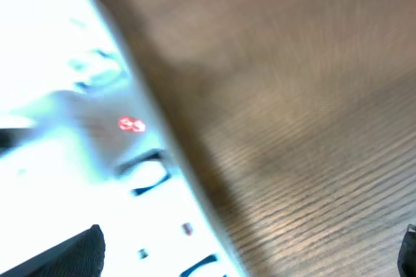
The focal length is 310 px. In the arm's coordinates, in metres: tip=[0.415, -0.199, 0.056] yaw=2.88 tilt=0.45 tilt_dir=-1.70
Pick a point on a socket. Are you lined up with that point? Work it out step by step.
Socket: at (97, 127)
Where the gripper would land: (259, 203)
Offset right in the image ≈ -0.064 m
Offset up in the image ≈ 0.037 m
Image right, in the arm's axes = (cos(yaw), sin(yaw)) = (cos(2.88), sin(2.88)) = (-0.966, 0.259)
Image up, in the arm's axes = (-sin(yaw), cos(yaw)) = (-0.259, -0.966)
Move = offset right * image right + offset up * image up = -0.064 * (-0.966, 0.259) + 0.037 * (-0.259, -0.966) = (0.052, -0.052) m
Goal = tip + move = (0.415, -0.199) + (0.052, -0.052) = (0.467, -0.251) m
Distance to move = sqrt(0.052^2 + (-0.052)^2) = 0.074 m
Lined up (within 0.02 m)? 0.074 >= 0.02, so no
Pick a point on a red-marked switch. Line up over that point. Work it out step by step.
Red-marked switch: at (131, 125)
Where the gripper would land: (259, 203)
Offset right in the image ≈ -0.058 m
Offset up in the image ≈ 0.038 m
Image right, in the arm's axes = (cos(yaw), sin(yaw)) = (cos(2.88), sin(2.88)) = (-0.966, 0.259)
Image up, in the arm's axes = (-sin(yaw), cos(yaw)) = (-0.259, -0.966)
Move = offset right * image right + offset up * image up = -0.058 * (-0.966, 0.259) + 0.038 * (-0.259, -0.966) = (0.046, -0.052) m
Goal = tip + move = (0.415, -0.199) + (0.046, -0.052) = (0.461, -0.251) m
Distance to move = sqrt(0.046^2 + (-0.052)^2) = 0.069 m
Lined up before the move (within 0.02 m)? 0.069 >= 0.02, so no
